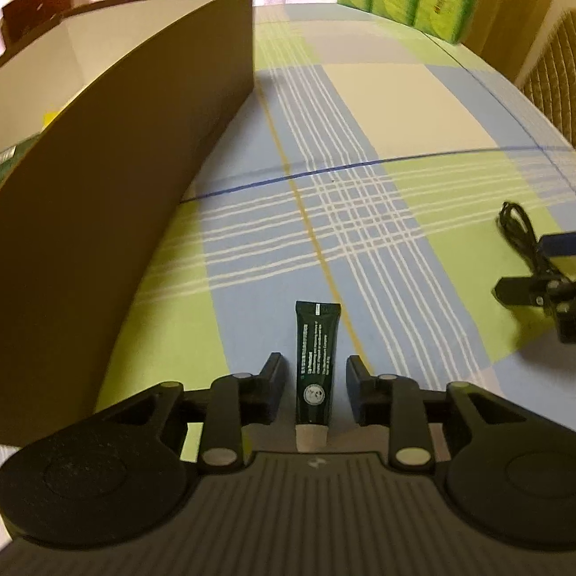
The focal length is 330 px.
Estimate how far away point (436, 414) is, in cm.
9.4
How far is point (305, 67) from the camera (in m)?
0.32
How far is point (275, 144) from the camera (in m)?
0.25
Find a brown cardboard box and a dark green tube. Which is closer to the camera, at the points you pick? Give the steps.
Brown cardboard box: at (63, 243), depth ~ 10.8 cm
Dark green tube: at (317, 318), depth ~ 17.2 cm
Compare the depths: 10.8 < 17.2
Answer: brown cardboard box
